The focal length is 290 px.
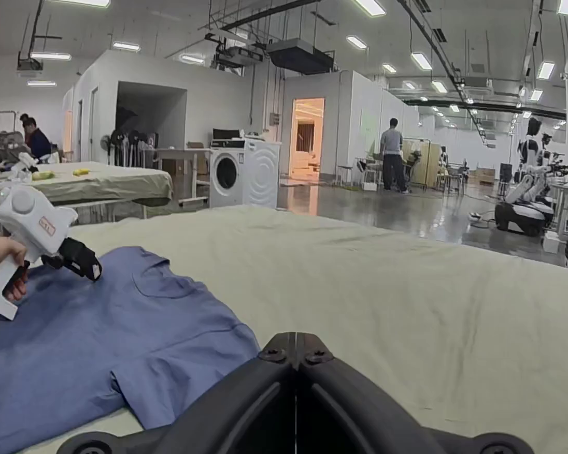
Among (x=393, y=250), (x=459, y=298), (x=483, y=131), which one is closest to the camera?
(x=459, y=298)

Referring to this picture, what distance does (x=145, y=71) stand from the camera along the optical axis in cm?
581.3

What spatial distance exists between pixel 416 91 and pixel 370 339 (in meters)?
8.386

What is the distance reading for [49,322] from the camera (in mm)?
344

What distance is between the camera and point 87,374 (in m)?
0.268

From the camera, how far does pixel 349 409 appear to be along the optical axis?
0.230ft

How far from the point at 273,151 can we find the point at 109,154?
423.5cm

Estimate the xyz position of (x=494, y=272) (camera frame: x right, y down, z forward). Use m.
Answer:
(0.551, 0.126, 0.641)

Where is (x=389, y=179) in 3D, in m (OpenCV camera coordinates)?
(2.477, -1.107, 6.547)

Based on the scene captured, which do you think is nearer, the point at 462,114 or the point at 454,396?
the point at 454,396

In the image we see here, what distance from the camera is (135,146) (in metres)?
5.770

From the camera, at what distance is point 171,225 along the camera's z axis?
38.62 inches

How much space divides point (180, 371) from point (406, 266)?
0.577 meters

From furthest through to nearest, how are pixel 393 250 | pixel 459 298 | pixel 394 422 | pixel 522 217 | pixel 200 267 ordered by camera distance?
pixel 522 217 → pixel 393 250 → pixel 200 267 → pixel 459 298 → pixel 394 422

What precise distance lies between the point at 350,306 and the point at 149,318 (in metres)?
0.333

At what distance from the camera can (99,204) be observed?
5.029ft

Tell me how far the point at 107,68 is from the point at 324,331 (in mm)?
7215

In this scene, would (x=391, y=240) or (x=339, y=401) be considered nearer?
(x=339, y=401)

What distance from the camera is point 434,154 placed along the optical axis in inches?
251.52

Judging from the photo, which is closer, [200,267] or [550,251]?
[200,267]

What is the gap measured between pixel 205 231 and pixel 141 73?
674.7cm

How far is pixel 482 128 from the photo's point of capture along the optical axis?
5.964m

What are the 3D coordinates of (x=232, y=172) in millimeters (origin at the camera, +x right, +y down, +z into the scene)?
(-556, -592, 3129)
